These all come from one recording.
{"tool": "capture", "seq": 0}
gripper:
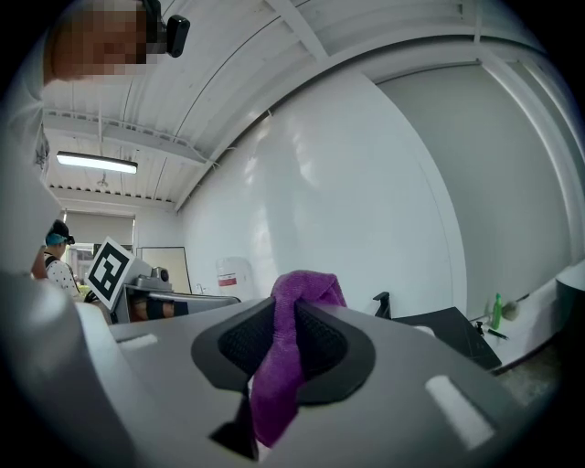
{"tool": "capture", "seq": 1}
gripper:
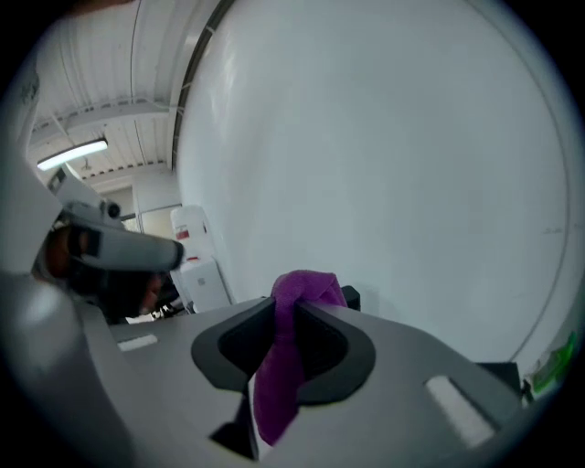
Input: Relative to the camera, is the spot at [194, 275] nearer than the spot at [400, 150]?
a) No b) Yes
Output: a)
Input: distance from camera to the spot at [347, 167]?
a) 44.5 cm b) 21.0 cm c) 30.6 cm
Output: b)
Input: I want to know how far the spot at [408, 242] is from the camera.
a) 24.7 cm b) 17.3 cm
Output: b)
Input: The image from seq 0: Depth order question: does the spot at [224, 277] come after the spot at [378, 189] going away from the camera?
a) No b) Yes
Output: b)
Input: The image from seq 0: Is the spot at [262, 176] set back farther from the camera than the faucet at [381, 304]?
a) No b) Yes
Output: b)
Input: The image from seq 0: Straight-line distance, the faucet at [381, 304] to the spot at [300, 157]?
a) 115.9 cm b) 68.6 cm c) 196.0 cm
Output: a)
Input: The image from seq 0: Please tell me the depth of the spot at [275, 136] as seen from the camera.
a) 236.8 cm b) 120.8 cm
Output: b)
